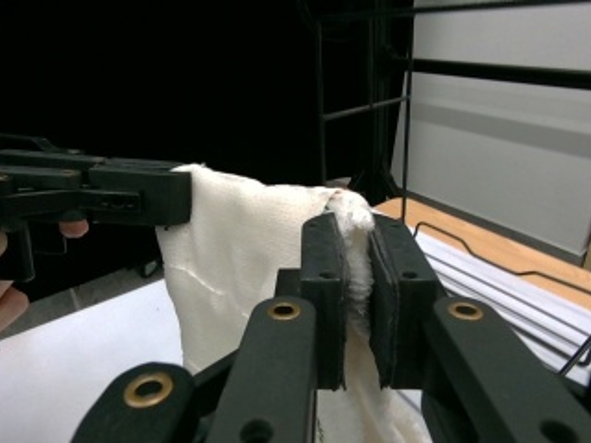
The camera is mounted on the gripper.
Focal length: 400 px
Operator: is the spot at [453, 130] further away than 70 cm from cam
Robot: yes
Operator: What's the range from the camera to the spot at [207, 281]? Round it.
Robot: I'd say 18 cm.
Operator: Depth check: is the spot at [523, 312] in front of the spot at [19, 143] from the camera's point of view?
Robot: no
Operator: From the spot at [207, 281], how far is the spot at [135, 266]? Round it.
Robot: I get 148 cm.
